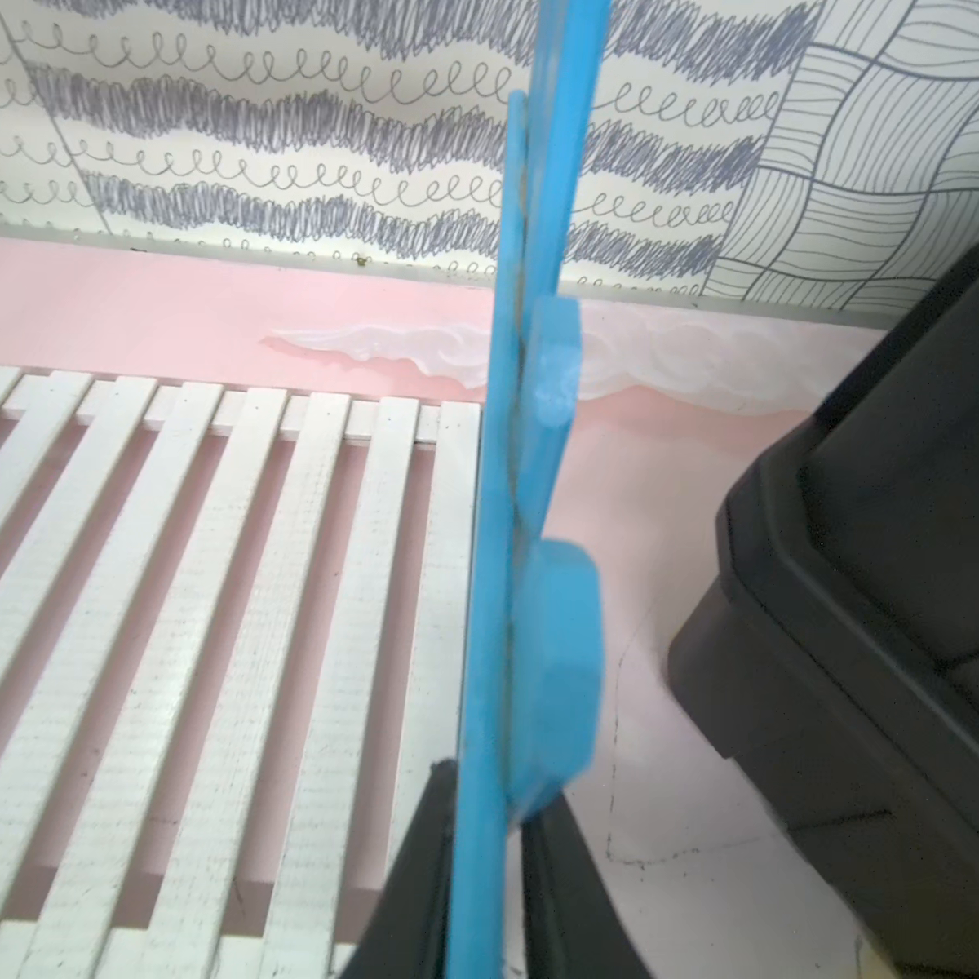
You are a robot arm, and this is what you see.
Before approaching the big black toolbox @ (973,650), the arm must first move 8.8 cm right and 1.7 cm up.
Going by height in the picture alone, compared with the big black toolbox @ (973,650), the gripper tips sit lower.
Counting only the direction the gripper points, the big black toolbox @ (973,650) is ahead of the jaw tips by 1.4 cm.
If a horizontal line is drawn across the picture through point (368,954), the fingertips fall above it.
